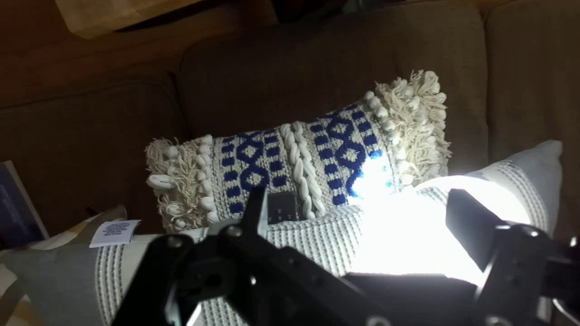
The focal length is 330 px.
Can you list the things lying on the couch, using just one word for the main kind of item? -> Pillows
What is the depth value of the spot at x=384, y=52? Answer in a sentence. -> Seen from the camera, the spot at x=384, y=52 lies at a depth of 55.5 centimetres.
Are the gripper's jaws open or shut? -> The gripper's jaws are open.
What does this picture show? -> A black gripper reaches over a dark brown couch with a fringed blue and white patterned pillow and a larger striped pillow lit by a bright patch of light.
